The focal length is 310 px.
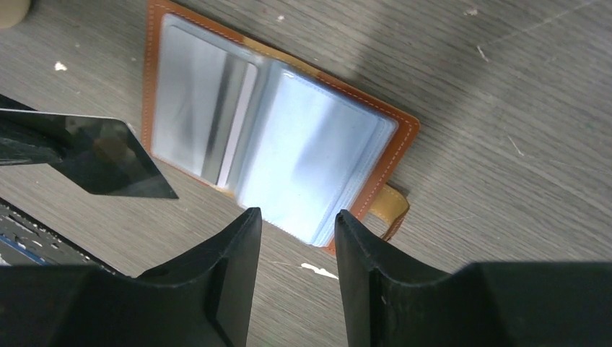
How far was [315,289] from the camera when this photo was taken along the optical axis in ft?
0.780

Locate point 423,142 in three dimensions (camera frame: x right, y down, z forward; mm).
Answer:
(63, -18, 162)

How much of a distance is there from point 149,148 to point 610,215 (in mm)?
271

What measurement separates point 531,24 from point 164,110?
7.56 inches

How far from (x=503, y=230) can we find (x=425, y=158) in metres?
0.059

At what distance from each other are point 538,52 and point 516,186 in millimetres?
64

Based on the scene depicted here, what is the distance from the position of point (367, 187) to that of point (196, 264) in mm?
113

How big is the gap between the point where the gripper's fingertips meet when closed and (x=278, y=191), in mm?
42

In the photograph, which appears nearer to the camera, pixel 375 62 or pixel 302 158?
pixel 375 62

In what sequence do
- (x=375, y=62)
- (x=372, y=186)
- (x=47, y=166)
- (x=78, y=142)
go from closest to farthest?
(x=78, y=142) → (x=375, y=62) → (x=372, y=186) → (x=47, y=166)

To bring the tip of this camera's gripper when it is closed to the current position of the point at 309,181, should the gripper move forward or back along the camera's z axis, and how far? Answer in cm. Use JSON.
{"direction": "forward", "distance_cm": 2.8}

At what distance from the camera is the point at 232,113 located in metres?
0.176

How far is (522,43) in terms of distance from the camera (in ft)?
0.425

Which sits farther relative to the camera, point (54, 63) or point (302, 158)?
point (54, 63)

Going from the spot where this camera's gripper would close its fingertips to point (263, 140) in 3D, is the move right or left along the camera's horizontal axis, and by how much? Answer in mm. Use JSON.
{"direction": "left", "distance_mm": 19}

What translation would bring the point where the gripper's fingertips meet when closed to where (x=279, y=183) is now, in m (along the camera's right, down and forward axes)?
(-0.010, -0.015, 0.036)

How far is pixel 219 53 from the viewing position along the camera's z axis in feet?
0.533

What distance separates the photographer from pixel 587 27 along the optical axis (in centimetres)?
12.1

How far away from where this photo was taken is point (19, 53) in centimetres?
22.4

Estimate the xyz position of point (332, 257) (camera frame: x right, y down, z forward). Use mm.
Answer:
(21, 56, 218)

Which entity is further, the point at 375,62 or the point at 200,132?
the point at 200,132

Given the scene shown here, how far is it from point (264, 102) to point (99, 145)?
0.079 meters

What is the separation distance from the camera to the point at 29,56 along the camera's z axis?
0.222 m

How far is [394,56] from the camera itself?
148 mm

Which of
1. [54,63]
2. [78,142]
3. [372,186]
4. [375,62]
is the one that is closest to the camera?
[78,142]

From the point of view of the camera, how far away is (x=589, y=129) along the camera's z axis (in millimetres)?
136

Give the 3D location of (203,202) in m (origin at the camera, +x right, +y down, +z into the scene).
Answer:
(-0.074, 0.019, 0.233)
